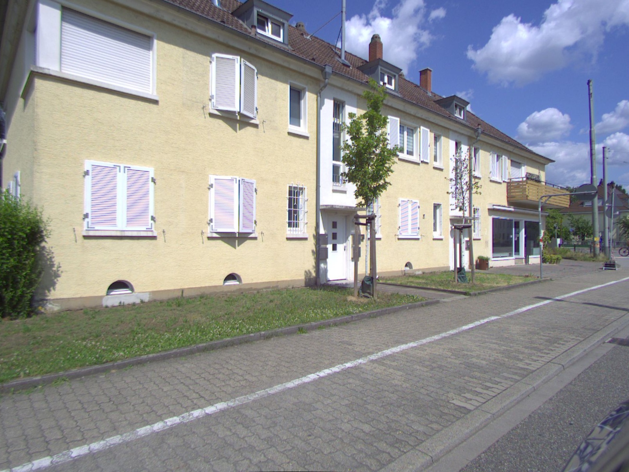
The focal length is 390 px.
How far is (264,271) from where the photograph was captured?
10500 millimetres

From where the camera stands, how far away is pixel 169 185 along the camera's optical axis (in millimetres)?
8703

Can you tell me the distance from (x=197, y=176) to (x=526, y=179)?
59.6ft

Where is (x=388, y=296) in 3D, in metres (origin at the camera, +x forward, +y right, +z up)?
(8.93, 1.66, -1.32)

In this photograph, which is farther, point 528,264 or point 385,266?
point 528,264

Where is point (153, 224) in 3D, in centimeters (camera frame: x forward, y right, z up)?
(845, -354, 24)

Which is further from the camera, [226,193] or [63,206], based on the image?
[226,193]

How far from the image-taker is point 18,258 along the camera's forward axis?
6.28 metres

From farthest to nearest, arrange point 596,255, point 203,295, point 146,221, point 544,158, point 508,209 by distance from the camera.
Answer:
point 596,255 → point 544,158 → point 508,209 → point 203,295 → point 146,221

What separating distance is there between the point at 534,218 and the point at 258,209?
19816mm

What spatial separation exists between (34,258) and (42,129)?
2335 mm

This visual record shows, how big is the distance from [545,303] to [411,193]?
279 inches

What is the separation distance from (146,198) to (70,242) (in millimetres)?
1723

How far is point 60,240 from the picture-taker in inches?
285

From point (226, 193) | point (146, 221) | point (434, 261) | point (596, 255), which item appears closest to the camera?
point (146, 221)

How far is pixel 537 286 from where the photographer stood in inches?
477

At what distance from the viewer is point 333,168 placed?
40.7ft

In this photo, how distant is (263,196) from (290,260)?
76.8 inches

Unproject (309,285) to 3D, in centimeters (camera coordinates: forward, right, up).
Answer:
(1144, -15, -140)

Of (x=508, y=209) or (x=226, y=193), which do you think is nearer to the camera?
(x=226, y=193)

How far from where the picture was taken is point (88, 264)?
7.58 metres

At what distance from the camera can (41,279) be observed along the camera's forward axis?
23.0ft

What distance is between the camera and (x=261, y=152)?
10441 millimetres
